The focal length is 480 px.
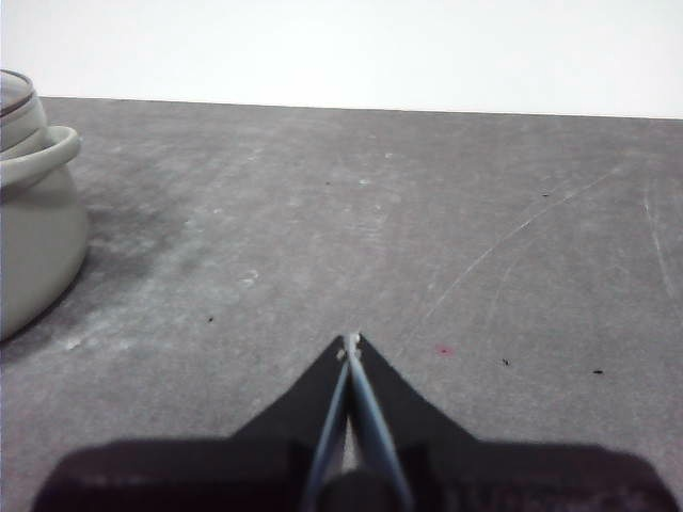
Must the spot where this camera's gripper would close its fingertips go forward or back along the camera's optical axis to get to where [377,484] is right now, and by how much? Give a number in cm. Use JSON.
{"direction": "back", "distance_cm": 5.0}

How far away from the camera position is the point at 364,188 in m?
0.509

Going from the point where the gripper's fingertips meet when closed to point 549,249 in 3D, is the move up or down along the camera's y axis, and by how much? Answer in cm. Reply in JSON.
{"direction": "up", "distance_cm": 3.1}

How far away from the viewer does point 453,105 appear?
0.733 m

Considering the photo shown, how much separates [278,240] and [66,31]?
0.649m

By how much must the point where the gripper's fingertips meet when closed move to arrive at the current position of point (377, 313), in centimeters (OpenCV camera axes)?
(1.9, 1.5, 20.0)

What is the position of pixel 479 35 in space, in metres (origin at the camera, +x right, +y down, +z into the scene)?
(0.181, -0.306, 0.675)

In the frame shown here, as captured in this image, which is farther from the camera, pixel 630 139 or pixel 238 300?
pixel 630 139

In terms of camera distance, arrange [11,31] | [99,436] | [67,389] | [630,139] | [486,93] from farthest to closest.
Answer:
1. [11,31]
2. [486,93]
3. [630,139]
4. [67,389]
5. [99,436]

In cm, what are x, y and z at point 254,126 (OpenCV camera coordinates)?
(-13.7, -18.5, 69.3)

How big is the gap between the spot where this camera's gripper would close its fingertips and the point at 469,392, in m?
0.165

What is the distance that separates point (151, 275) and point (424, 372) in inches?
8.92

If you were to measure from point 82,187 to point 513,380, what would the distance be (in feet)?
1.553

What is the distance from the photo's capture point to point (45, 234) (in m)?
0.305

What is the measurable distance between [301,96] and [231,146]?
8.06 inches

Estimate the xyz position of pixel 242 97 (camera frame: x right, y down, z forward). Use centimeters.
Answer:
(-17.6, -25.8, 79.2)

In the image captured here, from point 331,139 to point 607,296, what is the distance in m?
0.404

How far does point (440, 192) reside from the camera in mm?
498

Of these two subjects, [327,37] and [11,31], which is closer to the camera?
[327,37]

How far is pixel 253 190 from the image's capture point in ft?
1.668

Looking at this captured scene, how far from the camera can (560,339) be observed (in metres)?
0.308

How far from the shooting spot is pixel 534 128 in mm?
666

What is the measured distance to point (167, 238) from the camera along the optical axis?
0.427m

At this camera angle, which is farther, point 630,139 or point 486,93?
point 486,93

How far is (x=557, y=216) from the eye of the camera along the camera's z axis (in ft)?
1.469

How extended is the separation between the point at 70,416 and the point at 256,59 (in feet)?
2.066

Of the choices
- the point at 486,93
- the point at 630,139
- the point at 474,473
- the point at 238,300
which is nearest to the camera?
the point at 474,473
